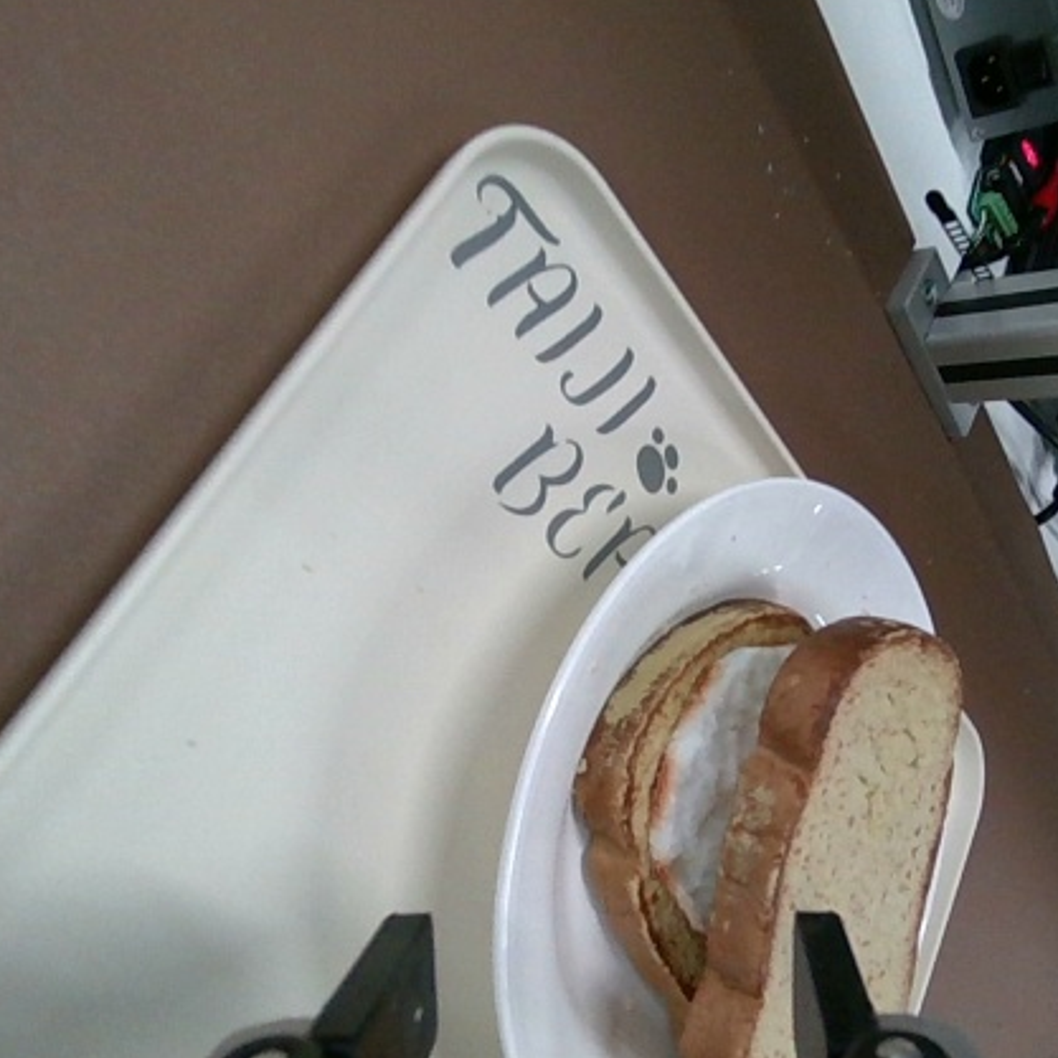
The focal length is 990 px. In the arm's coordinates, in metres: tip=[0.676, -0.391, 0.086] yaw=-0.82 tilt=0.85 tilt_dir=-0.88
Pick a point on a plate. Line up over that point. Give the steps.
Plate: at (584, 1033)
Where the gripper would land: (336, 833)
Gap right in the image ≈ 0.072 m
Gap up in the image ≈ -0.084 m
Image right, in the arm's axes = (cos(yaw), sin(yaw)) = (cos(-0.82), sin(-0.82)) = (0.682, -0.731)
Image up, in the arm's axes = (-sin(yaw), cos(yaw)) = (0.731, 0.682)
Move = gap right × image right + gap up × image up = 0.072 × (0.682, -0.731) + (-0.084) × (0.731, 0.682) = (-0.012, -0.110) m
New position = tip + move = (0.676, -0.391) + (-0.012, -0.110) = (0.664, -0.501) m
Length of the move = √((-0.012)² + (-0.110)²) = 0.111 m
Already lined up (within 0.02 m)? 0.111 ≥ 0.02, so no
